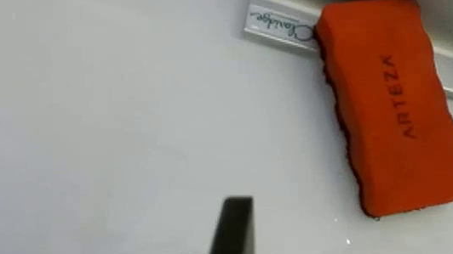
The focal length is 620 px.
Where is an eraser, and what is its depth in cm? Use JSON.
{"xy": [405, 145], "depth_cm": 30.4}
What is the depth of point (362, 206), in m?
0.328
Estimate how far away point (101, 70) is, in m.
0.311
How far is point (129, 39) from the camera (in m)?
0.320
